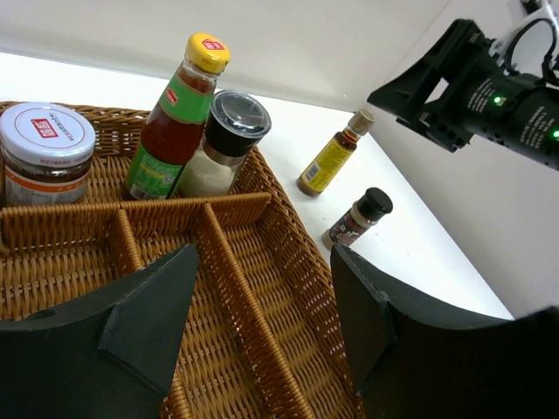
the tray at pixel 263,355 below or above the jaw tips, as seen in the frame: below
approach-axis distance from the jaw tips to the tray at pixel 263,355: 1 centimetre
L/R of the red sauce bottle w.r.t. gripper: left
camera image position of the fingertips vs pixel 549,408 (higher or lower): higher
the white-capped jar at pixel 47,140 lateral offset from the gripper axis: left 16 centimetres
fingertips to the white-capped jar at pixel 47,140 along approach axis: 12 centimetres
